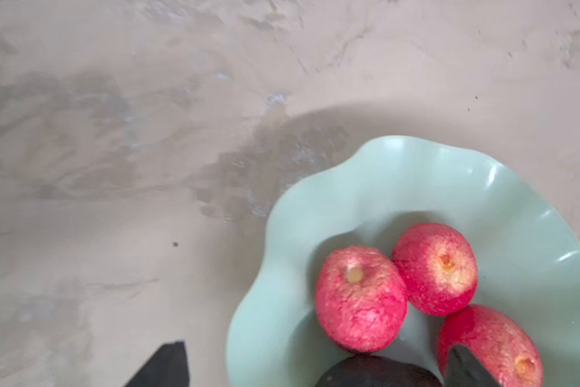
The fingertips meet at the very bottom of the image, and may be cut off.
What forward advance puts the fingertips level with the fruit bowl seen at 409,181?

6.4 inches

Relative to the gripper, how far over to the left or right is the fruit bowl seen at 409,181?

Right by 2.7 inches

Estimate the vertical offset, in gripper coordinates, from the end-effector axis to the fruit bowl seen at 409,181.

Down by 1.9 inches

